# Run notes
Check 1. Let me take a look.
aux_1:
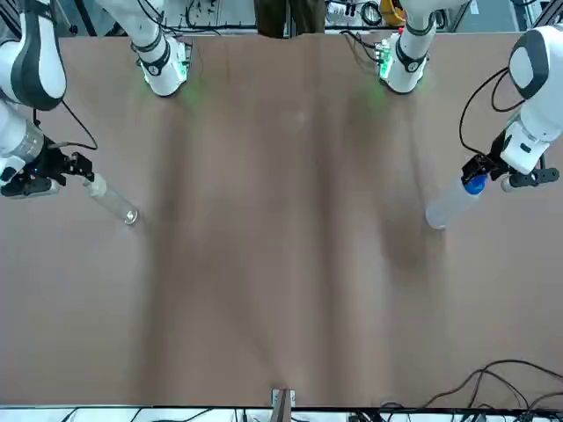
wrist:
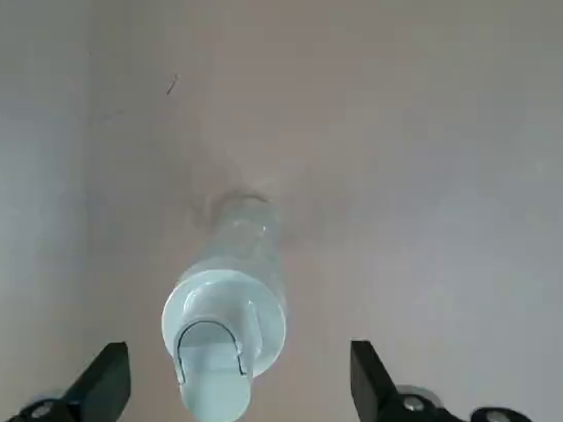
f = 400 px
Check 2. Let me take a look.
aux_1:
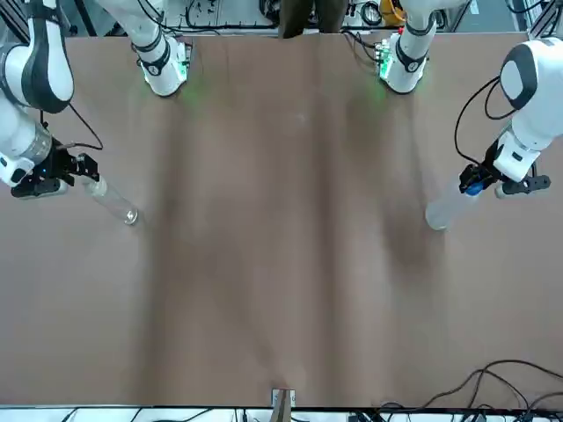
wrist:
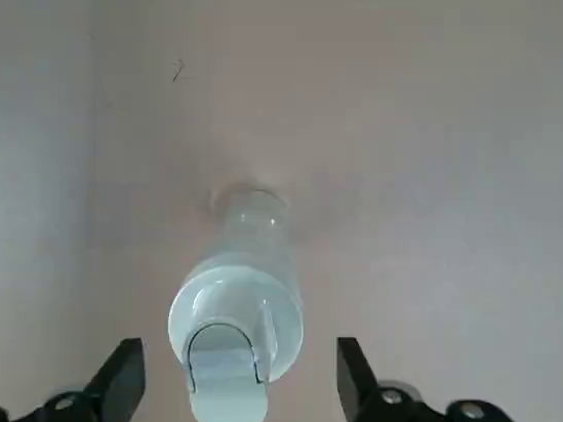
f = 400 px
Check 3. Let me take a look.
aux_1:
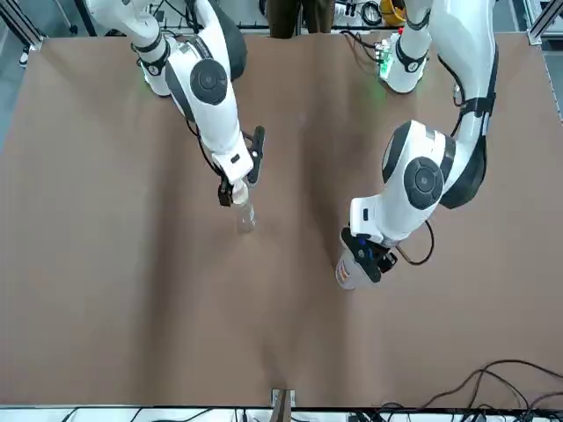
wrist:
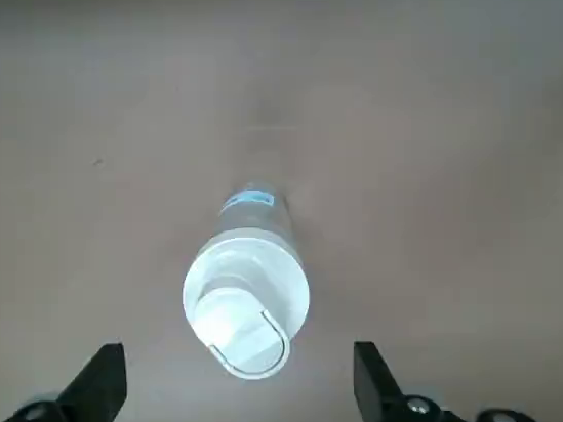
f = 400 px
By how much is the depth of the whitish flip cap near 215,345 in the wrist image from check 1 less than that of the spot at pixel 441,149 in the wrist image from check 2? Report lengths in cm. 22.1
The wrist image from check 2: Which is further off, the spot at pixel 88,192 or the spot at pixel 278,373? spot at pixel 88,192
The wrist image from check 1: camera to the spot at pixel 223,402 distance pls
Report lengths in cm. 15.8
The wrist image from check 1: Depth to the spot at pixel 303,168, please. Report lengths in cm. 39.6
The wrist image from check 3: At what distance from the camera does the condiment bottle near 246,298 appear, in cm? 15.2
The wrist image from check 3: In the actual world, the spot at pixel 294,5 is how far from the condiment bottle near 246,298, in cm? 31.5
